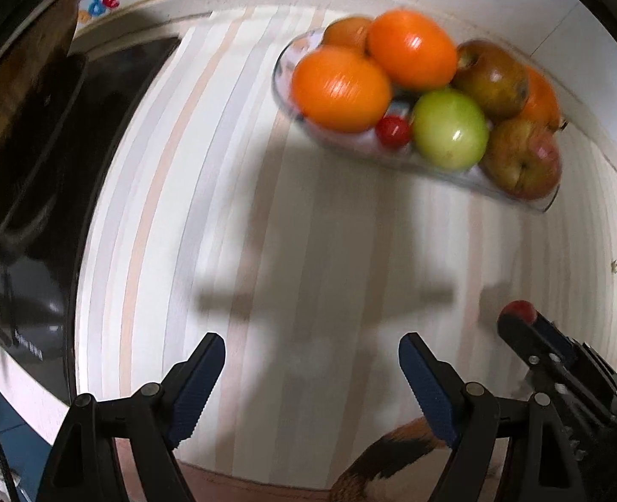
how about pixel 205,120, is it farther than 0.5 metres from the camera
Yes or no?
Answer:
No
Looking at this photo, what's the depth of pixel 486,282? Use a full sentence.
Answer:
Seen from the camera, pixel 486,282 lies at a depth of 17.8 centimetres.
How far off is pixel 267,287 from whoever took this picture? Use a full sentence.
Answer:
Measured from the camera, pixel 267,287 is 17.2 centimetres away.
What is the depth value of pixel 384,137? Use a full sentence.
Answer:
The depth of pixel 384,137 is 16.9 centimetres.
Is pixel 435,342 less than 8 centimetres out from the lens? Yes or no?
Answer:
No
